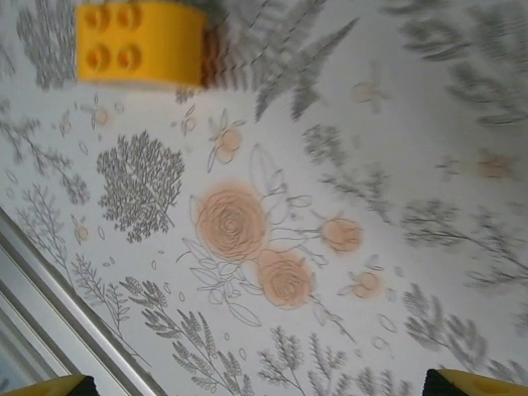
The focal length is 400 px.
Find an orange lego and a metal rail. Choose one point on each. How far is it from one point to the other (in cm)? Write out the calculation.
Orange lego: pixel (140, 45), depth ~ 16.5 cm
Metal rail: pixel (31, 302), depth ~ 27.2 cm
Difference in the image plane ~ 16.5 cm
Depth difference = 27.2 - 16.5 = 10.7 cm
Distance = sqrt(difference in the image plane**2 + depth difference**2) = sqrt(16.5**2 + 10.7**2) = 19.7 cm
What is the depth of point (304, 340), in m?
0.208
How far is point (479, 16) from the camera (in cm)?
15.5
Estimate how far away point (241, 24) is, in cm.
18.7
